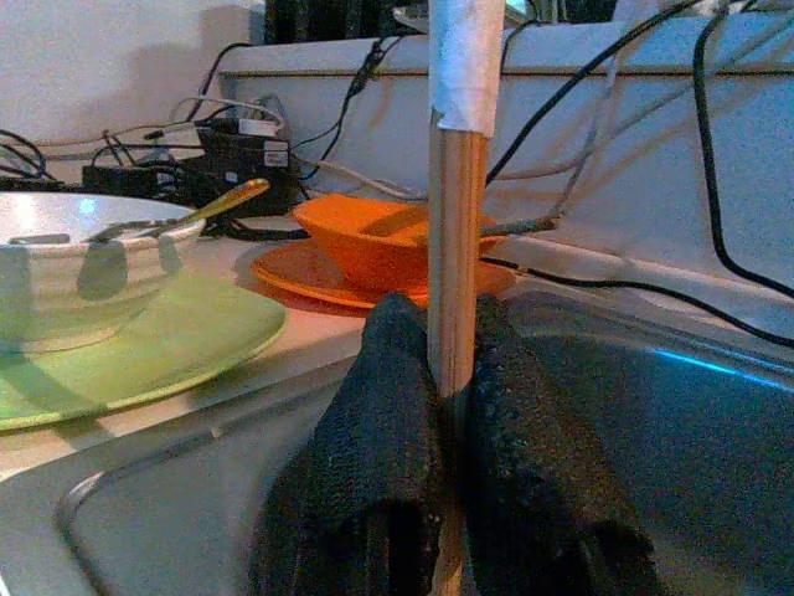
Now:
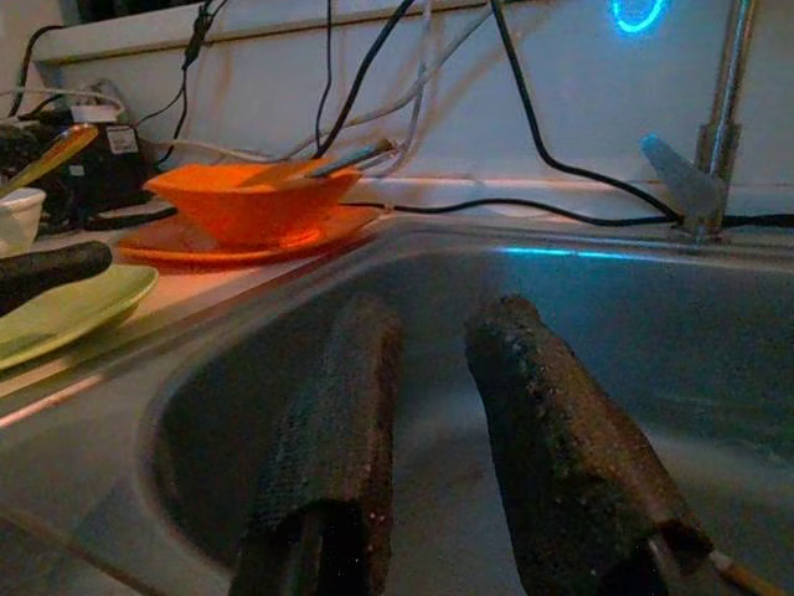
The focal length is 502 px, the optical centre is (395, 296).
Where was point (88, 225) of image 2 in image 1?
[232, 232]
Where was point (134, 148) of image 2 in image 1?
[285, 163]
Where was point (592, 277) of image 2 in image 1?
[756, 407]
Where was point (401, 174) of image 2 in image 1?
[542, 236]
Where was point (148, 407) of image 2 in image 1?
[258, 483]
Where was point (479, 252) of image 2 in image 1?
[619, 346]
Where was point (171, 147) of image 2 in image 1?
[318, 166]
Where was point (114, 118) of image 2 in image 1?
[273, 133]
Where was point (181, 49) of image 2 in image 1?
[349, 77]
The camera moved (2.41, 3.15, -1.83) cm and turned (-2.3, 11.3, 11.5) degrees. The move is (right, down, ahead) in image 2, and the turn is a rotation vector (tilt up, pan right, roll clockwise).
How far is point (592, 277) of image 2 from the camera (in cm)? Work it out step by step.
Match in image 1: (756, 407)
Lens distortion: small
With the camera's turn undone = (756, 407) rotated by (2.3, -11.3, -11.5) degrees = (633, 319)
Disparity in y = 319 - 277 = 42 px
Pixels from centre = 319 - 296 = 23 px
Depth = (focal length · move down - pixels from centre · move ahead) / disparity = (502 · 3.15 - 23 · (-1.83)) / 42 = (1581.3 - (-42.09)) / 42 = 1623.39 / 42 = 38.7 cm
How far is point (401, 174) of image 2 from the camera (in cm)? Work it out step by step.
Match in image 1: (542, 236)
Lens distortion: small
With the camera's turn undone = (542, 236) rotated by (2.3, -11.3, -11.5) degrees = (424, 200)
Disparity in y = 200 - 174 = 26 px
Pixels from centre = 200 - 296 = -96 px
Depth = (focal length · move down - pixels from centre · move ahead) / disparity = (502 · 3.15 - (-96) · (-1.83)) / 26 = (1581.3 - 175.68) / 26 = 1405.62 / 26 = 54.1 cm
